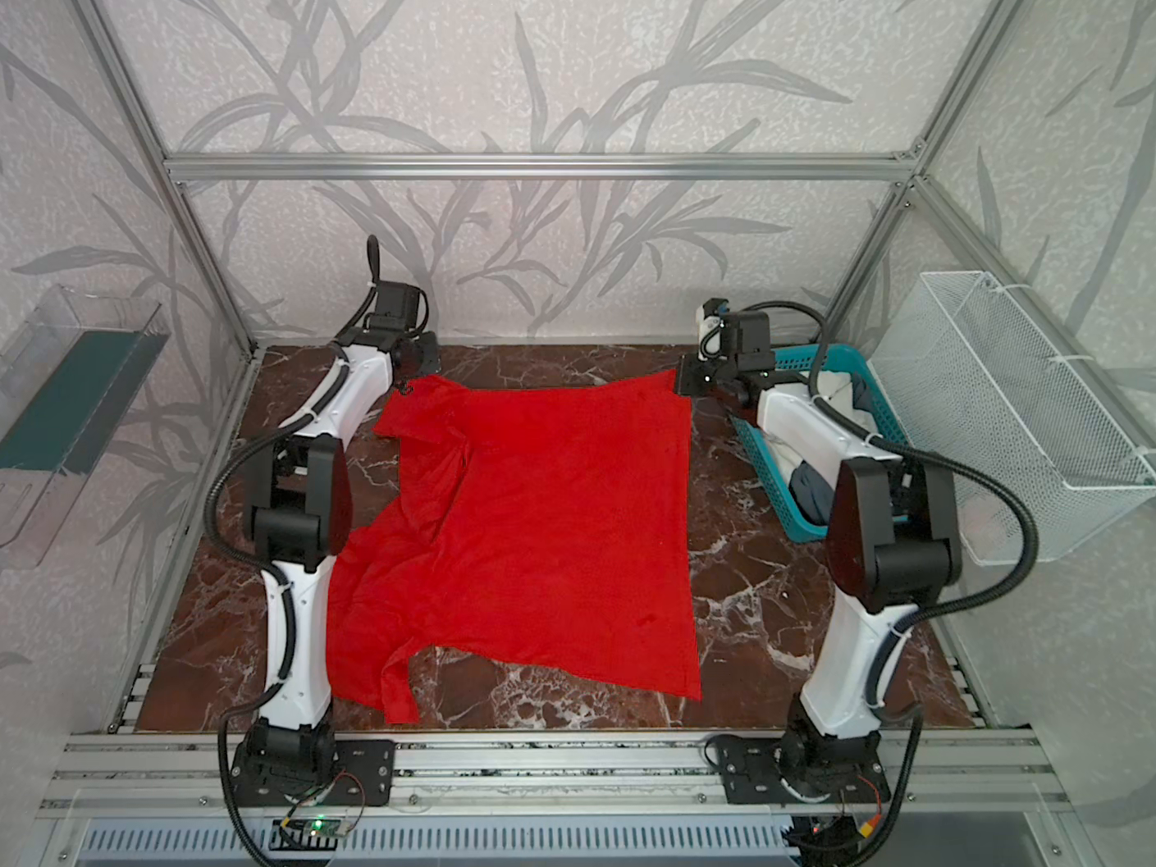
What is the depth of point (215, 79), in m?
0.881
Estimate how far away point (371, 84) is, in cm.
89.5
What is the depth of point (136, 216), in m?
0.932
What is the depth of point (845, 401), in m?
1.017
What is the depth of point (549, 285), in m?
1.187
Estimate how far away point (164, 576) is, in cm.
97.1
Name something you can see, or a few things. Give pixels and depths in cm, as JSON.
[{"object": "green circuit board", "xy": [287, 836], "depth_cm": 72.6}]
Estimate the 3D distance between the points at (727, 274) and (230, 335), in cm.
99.8
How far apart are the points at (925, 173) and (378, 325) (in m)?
0.894
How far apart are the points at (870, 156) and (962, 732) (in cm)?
84.1
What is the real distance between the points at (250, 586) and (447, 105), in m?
0.787
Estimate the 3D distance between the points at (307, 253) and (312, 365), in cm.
22.5
